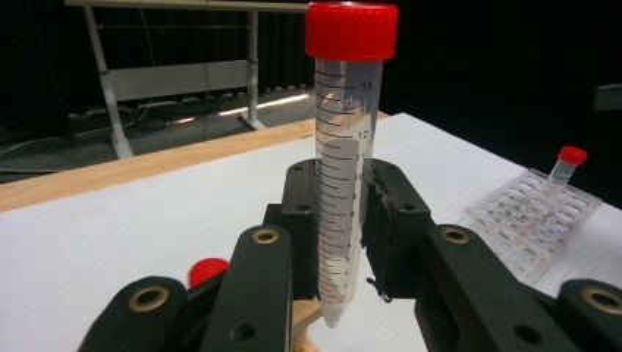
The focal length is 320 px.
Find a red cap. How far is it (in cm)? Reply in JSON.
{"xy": [351, 31], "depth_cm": 6.0}
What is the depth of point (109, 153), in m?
1.583
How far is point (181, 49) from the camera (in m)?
1.881
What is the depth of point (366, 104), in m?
0.070
